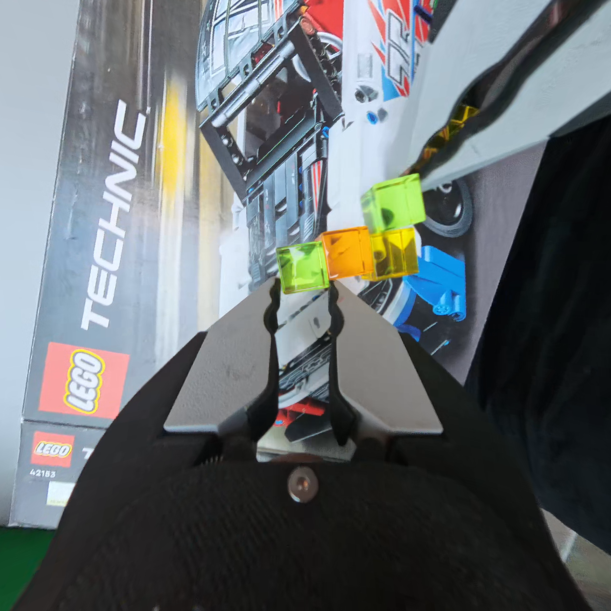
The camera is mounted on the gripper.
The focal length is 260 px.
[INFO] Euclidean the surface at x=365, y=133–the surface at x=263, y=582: 19 cm
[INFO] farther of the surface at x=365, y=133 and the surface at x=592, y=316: the surface at x=592, y=316
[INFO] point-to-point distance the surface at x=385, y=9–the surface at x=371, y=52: 2 cm
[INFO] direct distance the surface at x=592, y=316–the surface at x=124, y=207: 32 cm
